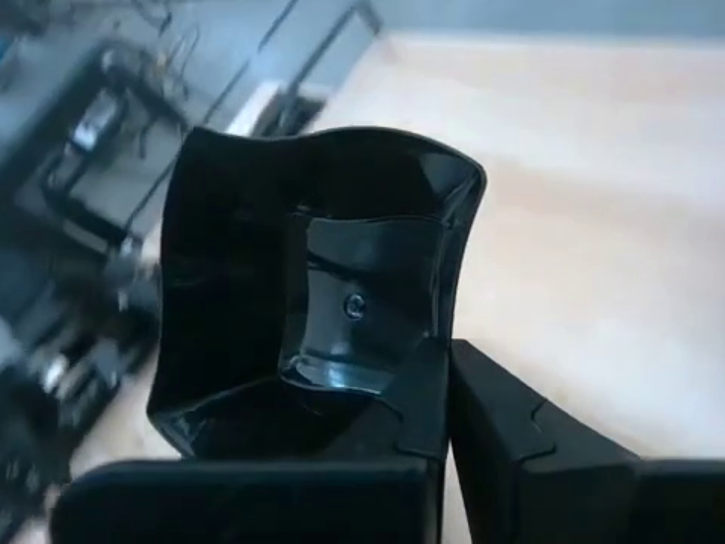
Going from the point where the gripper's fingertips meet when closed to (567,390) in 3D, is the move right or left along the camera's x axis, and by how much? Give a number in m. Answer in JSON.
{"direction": "right", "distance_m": 0.066}

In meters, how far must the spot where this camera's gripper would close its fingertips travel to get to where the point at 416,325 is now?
0.01

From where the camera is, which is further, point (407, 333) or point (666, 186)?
point (666, 186)

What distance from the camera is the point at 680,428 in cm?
16.7

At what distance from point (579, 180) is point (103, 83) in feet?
3.45

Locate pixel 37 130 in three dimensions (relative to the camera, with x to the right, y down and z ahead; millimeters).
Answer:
(-595, -259, 940)

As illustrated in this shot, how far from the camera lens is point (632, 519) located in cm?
3.6

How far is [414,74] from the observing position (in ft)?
1.15

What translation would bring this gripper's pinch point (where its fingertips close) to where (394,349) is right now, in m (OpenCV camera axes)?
(-0.010, 0.001, 0.015)

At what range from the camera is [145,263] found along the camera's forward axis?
2.286 ft

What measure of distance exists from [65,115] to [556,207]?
101.6 centimetres

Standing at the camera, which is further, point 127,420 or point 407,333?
point 127,420

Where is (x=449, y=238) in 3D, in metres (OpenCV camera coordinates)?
(0.022, -0.008, 0.120)

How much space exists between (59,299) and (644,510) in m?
0.65

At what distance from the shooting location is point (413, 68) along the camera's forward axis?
354mm

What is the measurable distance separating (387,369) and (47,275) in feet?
1.84

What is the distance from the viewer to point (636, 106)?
239 mm

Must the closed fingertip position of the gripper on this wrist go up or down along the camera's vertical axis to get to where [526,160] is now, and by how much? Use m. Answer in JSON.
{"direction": "up", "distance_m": 0.079}

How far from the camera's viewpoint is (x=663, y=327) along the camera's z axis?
18.6 cm

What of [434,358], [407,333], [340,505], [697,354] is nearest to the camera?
[340,505]

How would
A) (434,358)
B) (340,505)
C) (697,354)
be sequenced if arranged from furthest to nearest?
(697,354) > (434,358) > (340,505)

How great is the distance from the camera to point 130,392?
613mm

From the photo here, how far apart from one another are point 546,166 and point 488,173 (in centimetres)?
3.3

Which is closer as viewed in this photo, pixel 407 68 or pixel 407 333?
pixel 407 333

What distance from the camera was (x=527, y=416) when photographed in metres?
0.07

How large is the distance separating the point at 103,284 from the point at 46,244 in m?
0.08

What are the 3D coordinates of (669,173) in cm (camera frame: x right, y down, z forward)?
(14.1, -4.5, 21.4)
